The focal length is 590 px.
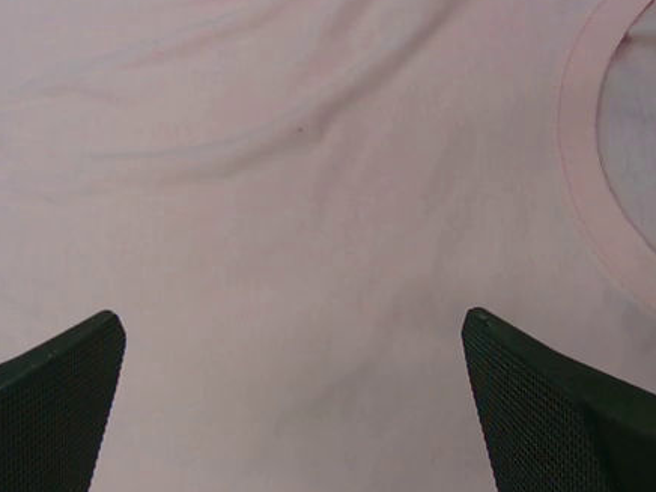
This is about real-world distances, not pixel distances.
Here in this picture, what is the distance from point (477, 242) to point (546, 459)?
181mm

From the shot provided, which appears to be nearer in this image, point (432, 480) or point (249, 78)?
point (432, 480)

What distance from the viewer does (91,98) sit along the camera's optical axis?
36.9cm

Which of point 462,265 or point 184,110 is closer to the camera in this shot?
point 462,265

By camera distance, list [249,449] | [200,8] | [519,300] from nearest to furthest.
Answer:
[519,300] → [249,449] → [200,8]

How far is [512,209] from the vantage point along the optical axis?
0.267 meters

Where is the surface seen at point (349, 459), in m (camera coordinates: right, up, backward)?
(0.011, -0.104, -0.289)

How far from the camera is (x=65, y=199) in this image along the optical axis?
372 mm

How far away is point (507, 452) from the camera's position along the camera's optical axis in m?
0.118

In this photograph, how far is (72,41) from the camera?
1.241 ft

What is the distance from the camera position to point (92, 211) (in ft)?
1.188

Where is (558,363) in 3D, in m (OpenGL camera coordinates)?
(0.041, -0.021, -0.106)

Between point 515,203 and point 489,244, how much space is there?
0.021 metres

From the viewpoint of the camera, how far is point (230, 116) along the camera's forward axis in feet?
1.073

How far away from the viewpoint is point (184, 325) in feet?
1.085

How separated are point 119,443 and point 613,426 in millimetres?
324

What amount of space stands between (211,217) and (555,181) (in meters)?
0.178

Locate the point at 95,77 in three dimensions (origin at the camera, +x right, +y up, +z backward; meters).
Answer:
(-0.147, 0.107, -0.368)

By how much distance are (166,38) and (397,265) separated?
7.73 inches

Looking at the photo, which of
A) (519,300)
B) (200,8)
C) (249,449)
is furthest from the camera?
(200,8)

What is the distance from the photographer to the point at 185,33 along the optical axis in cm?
34.3

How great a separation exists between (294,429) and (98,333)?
188mm

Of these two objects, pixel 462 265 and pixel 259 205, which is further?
pixel 259 205
